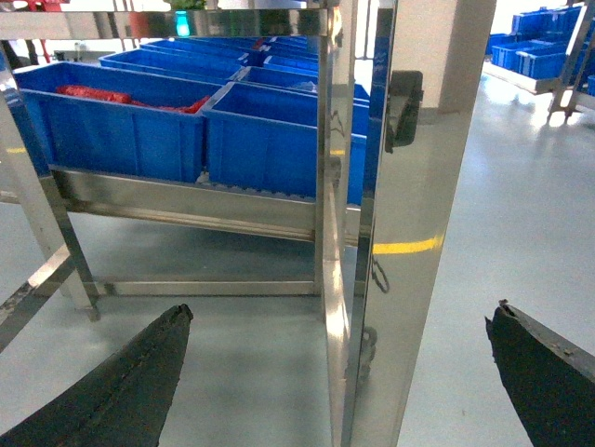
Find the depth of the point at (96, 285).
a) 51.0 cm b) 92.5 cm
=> b) 92.5 cm
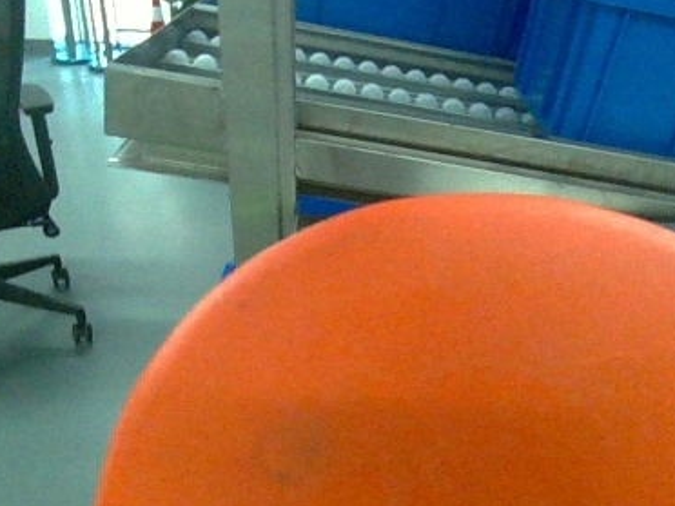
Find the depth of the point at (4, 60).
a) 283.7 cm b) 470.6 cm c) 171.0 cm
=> c) 171.0 cm
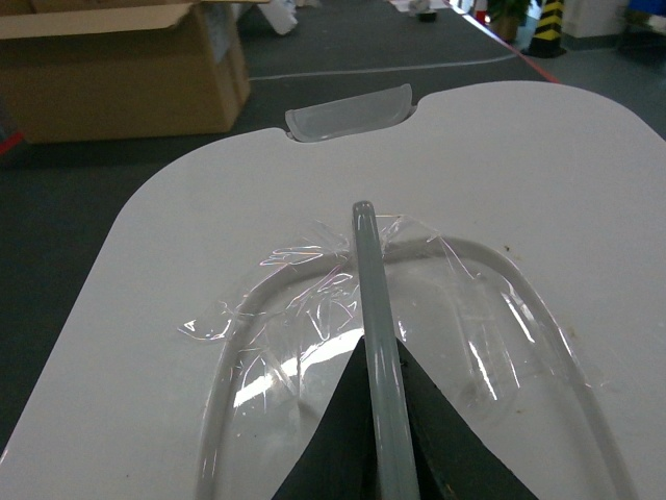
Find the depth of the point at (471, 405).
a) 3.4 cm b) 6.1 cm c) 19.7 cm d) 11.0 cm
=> d) 11.0 cm
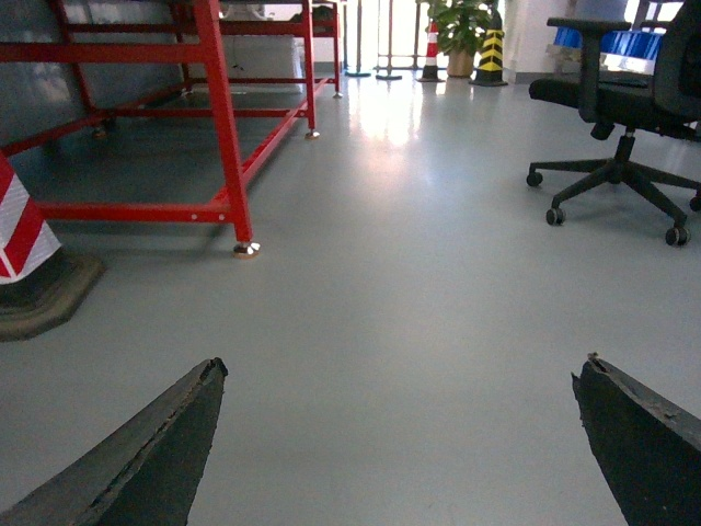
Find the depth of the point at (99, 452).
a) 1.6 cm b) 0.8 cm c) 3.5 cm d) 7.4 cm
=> d) 7.4 cm
